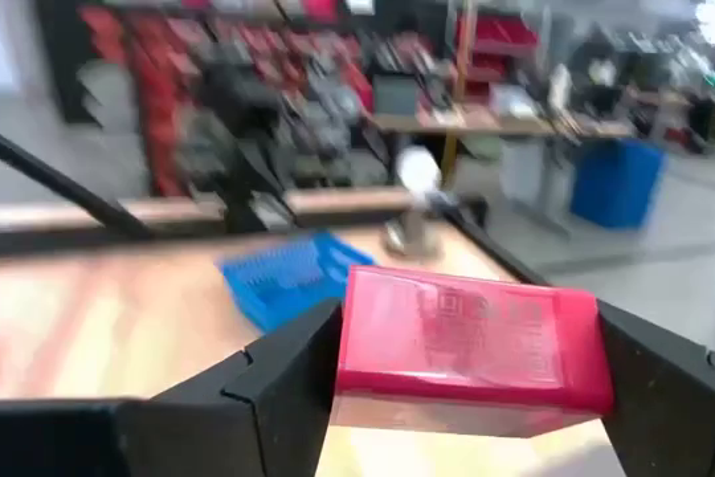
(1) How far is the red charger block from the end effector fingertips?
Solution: around 2.4 cm
